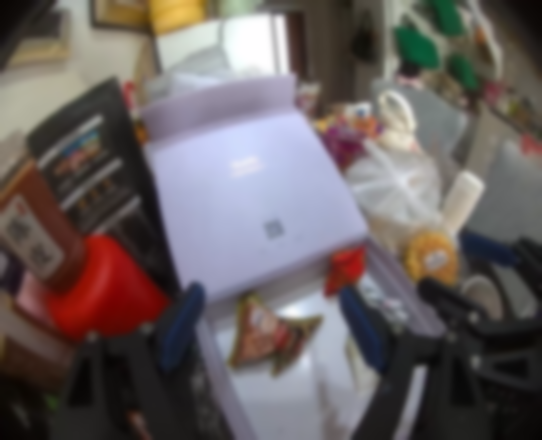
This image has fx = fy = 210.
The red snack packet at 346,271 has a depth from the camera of 21 centimeters.
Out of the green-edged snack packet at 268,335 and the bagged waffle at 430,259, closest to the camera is the green-edged snack packet.
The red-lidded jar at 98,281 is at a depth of 11 centimeters.
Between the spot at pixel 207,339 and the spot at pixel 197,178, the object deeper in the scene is the spot at pixel 197,178.
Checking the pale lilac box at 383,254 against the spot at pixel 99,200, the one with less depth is the spot at pixel 99,200.
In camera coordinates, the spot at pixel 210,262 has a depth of 20 centimeters.
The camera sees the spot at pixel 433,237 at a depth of 22 centimeters.
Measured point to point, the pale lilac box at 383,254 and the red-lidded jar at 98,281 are 28 centimeters apart.
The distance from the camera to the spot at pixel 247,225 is 22 centimeters.
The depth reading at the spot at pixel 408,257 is 23 centimeters.
